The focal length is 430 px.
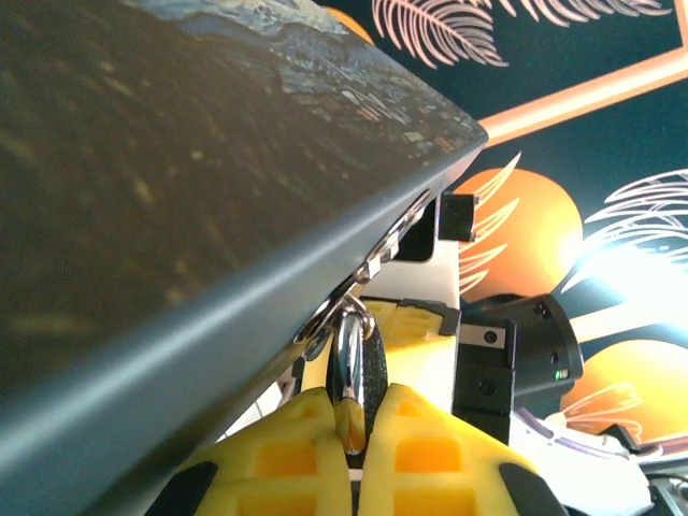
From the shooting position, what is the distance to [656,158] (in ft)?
2.039

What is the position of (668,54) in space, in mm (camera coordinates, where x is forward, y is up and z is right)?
(592, 289, 458)

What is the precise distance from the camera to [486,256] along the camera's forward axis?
682 mm

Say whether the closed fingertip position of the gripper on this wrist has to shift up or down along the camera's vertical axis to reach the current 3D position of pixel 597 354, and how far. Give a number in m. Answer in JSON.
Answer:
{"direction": "down", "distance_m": 0.120}

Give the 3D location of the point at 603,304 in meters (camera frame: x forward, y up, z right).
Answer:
(0.676, -0.071, 0.420)

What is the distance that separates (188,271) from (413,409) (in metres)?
0.055

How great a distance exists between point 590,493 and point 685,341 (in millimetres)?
478

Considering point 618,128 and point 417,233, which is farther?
point 618,128

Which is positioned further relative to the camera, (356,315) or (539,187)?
(539,187)

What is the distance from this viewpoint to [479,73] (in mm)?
628

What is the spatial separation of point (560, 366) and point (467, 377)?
0.094m

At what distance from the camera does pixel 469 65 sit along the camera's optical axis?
62.7cm

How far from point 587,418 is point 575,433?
404 mm

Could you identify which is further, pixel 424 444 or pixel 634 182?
pixel 634 182

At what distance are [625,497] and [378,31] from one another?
0.637m

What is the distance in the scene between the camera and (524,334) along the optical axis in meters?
0.254

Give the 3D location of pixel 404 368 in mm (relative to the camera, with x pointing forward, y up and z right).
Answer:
(129, -33, 19)

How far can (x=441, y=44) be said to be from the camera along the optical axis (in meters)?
0.627

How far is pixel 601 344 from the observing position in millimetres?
690

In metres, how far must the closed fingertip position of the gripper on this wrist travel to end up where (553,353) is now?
0.198

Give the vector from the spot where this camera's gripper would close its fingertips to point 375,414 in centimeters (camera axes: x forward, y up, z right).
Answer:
(-1.2, 0.5, 0.5)

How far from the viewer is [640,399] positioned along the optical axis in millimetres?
701

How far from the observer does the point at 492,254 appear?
0.680m

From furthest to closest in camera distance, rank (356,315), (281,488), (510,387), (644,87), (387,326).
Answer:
(644,87)
(510,387)
(387,326)
(356,315)
(281,488)

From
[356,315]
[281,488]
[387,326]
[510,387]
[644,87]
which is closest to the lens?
[281,488]

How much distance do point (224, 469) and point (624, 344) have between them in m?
0.792

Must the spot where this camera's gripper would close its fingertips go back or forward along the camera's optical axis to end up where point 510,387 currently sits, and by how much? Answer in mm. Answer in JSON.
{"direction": "forward", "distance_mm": 93}
